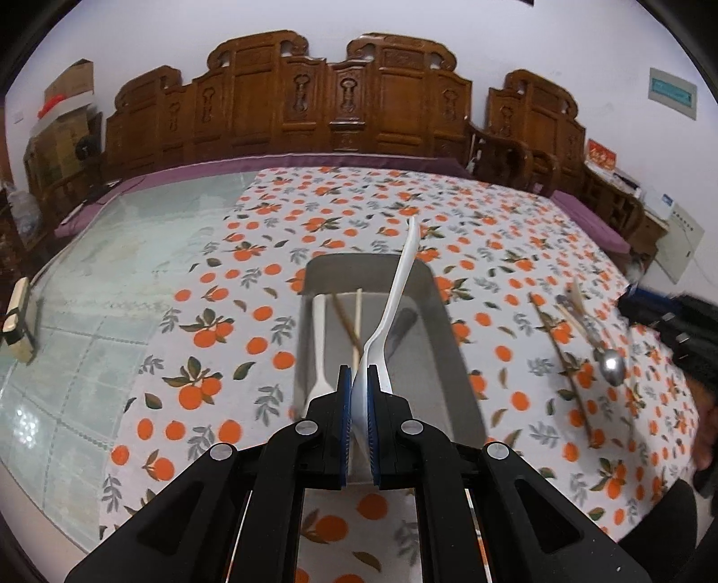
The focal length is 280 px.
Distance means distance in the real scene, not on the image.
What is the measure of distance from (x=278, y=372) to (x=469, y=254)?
313 mm

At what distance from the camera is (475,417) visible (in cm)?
17.4

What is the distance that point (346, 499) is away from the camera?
0.530 feet

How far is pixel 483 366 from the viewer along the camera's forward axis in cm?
25.0

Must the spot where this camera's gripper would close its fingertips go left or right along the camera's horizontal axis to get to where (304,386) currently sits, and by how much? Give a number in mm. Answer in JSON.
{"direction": "left", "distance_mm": 44}

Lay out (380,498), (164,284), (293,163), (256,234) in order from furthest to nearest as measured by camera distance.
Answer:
(293,163) > (256,234) > (164,284) > (380,498)

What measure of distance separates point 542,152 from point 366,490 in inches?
42.35

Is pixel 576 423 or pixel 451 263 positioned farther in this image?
pixel 451 263

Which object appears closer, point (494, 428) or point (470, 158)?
point (494, 428)

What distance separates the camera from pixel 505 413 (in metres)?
0.213

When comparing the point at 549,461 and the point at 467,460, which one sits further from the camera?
the point at 549,461

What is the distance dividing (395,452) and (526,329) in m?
0.285

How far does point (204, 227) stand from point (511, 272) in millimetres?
507

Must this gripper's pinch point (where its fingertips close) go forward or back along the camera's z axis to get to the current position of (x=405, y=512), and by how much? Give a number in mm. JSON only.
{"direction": "forward", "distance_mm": 25}

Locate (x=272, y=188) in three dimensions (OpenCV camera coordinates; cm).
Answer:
(-18.0, -24.3, 52.1)

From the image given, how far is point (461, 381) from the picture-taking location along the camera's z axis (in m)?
0.198

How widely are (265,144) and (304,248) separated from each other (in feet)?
3.511

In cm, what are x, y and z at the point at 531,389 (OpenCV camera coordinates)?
(17.5, 8.5, 22.9)

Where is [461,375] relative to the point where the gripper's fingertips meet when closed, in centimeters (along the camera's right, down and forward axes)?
(8.0, 2.0, 6.8)

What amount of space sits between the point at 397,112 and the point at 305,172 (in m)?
0.795

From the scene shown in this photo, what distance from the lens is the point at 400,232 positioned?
1.362 ft

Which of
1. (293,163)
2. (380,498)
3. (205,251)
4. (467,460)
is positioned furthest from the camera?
(293,163)

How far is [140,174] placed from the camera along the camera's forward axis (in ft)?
3.556

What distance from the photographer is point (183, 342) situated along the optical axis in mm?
245

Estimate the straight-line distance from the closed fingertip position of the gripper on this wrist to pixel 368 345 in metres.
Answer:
0.027

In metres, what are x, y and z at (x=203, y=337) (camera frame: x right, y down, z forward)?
(-0.161, 0.033, 0.253)

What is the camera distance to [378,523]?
14.9 cm
